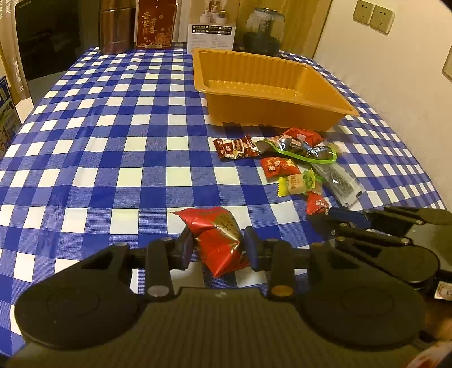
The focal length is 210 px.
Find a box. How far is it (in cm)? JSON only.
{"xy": [212, 19], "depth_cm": 45.1}
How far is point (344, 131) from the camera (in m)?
0.363
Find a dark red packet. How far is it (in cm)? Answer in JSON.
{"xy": [215, 230], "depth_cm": 13.8}
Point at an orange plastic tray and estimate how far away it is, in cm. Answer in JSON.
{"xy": [270, 96], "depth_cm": 25.7}
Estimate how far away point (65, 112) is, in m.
0.273
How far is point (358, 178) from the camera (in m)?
0.276
